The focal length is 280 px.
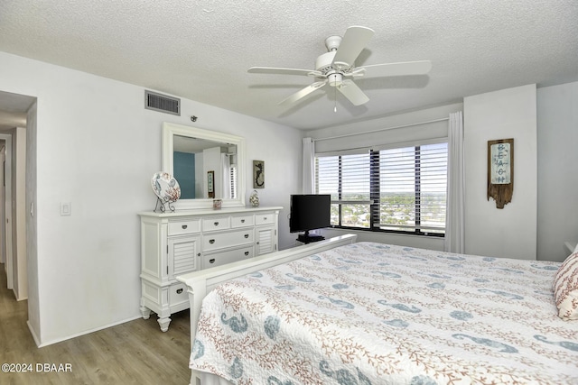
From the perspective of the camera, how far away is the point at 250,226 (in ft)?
11.2

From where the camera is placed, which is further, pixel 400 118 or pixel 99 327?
pixel 400 118

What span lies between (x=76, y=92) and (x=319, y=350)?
289 cm

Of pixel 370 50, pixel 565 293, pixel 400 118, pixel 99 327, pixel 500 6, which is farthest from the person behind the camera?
pixel 400 118

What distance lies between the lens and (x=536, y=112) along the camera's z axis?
2.99 metres

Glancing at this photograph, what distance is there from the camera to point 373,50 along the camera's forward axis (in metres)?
2.14

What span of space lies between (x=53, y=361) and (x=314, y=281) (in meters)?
2.11

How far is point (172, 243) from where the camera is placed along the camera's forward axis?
104 inches

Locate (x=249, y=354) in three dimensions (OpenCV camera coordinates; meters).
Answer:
(-0.19, 0.79, 1.36)

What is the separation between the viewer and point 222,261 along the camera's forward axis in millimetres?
3094

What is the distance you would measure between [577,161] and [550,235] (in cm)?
79

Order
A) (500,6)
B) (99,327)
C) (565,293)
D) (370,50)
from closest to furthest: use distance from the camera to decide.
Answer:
(565,293) < (500,6) < (370,50) < (99,327)

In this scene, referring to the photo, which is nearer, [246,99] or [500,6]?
[500,6]

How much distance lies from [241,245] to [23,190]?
269 cm

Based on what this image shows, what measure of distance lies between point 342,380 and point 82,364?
2.11 metres

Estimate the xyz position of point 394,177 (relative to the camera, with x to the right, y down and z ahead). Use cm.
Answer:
(150, -22, 398)

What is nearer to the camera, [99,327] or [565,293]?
[565,293]

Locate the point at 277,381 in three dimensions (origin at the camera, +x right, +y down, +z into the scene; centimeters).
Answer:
(-5, 84, 124)

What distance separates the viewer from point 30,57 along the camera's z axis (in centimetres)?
224

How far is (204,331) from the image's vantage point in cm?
153

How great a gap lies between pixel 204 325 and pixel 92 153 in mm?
2035

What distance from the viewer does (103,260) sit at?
2646 mm

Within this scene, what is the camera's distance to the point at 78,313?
2.50 m
